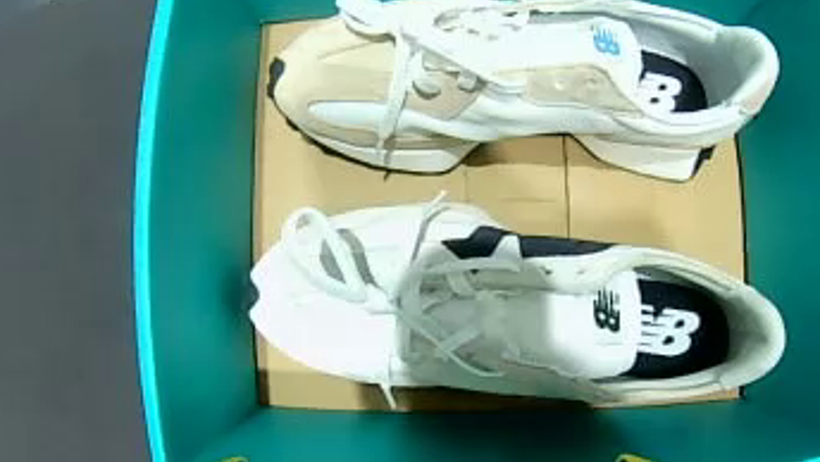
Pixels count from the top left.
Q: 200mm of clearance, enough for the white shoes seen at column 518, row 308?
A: Yes
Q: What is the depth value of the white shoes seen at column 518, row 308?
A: The range from the camera to the white shoes seen at column 518, row 308 is 23.1cm.
